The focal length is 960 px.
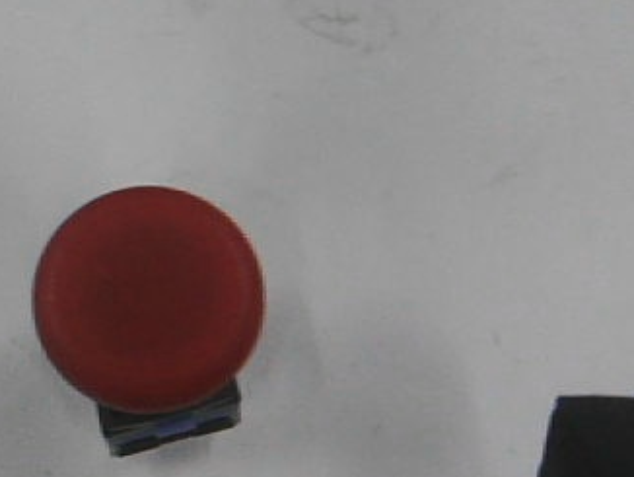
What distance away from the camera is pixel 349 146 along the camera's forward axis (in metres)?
0.256

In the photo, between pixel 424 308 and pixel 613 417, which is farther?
pixel 424 308

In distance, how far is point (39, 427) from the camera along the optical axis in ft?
0.729

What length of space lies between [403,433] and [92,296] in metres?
0.101

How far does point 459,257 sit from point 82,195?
0.322 ft

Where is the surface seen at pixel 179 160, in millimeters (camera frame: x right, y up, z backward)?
(-36, 20, -248)

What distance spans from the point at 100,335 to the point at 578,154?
15.2cm

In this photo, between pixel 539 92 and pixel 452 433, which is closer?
pixel 452 433

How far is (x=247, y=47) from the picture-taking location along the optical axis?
261 mm

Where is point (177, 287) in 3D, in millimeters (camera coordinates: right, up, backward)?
(-24, -8, -163)

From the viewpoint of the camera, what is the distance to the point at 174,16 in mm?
261

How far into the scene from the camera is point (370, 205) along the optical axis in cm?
25.1

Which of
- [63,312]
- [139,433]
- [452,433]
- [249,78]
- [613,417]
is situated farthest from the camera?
[249,78]

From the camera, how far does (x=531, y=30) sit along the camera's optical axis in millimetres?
269

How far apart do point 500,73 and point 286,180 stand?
67 millimetres

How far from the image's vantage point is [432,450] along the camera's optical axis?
233mm

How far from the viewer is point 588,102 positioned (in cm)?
26.4

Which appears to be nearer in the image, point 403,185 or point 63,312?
point 63,312

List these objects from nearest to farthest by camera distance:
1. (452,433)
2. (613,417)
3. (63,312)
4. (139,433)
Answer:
(613,417) → (63,312) → (139,433) → (452,433)

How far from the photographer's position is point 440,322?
24.4 centimetres

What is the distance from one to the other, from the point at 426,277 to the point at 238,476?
0.224ft

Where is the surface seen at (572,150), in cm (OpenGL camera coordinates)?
(6.8, 2.4, -26.1)

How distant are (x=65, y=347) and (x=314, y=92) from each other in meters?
0.124
